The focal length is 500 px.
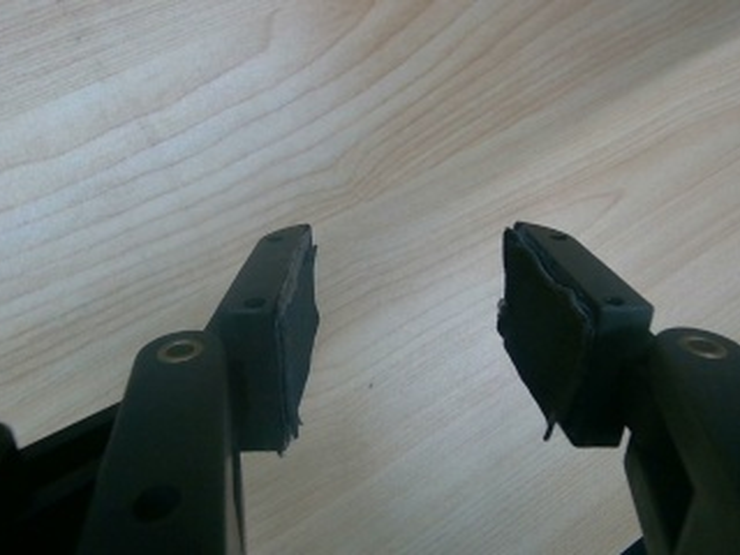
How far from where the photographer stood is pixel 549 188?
213 millimetres

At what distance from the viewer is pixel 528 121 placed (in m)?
0.215

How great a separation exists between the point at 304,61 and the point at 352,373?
0.410 feet

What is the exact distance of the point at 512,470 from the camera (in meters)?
0.196

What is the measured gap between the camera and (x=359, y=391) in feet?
0.623

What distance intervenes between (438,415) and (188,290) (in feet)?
0.345

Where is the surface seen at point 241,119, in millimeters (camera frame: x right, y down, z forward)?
(-49, -61, 194)

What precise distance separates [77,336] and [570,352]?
0.538 feet

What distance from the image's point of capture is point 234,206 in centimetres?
19.0

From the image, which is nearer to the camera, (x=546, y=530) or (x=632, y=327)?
(x=632, y=327)

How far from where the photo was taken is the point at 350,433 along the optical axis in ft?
0.616

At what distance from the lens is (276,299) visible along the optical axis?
0.084 meters

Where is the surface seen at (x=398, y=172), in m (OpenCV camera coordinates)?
(0.012, -0.042, 0.202)

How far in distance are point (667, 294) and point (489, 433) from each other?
4.01 inches

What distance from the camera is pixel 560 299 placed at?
3.42 inches

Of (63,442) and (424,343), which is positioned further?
(424,343)

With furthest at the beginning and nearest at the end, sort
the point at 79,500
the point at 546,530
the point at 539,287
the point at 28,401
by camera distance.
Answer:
the point at 546,530 > the point at 28,401 > the point at 539,287 > the point at 79,500

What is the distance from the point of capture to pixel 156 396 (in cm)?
6.7

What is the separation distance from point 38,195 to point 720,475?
0.206 m

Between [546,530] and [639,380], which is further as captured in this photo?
[546,530]

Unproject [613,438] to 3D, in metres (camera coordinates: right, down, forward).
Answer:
(0.042, 0.028, 0.085)

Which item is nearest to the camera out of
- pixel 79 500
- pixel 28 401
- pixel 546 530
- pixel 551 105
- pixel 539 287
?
pixel 79 500

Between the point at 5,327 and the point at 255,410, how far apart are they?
138mm
